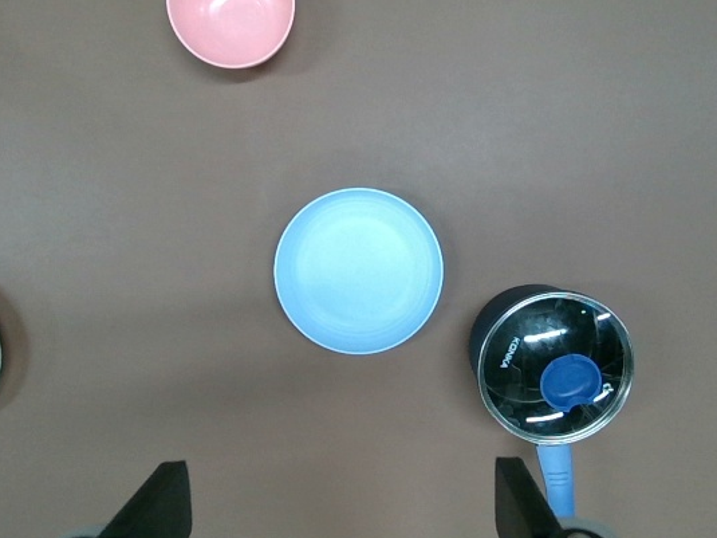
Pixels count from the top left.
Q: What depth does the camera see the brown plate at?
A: I don't see a brown plate.
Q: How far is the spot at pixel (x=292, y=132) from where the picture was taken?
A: 24.7 inches or so.
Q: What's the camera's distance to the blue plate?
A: 25.1 inches from the camera.
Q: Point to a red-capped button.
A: I can't see the red-capped button here.
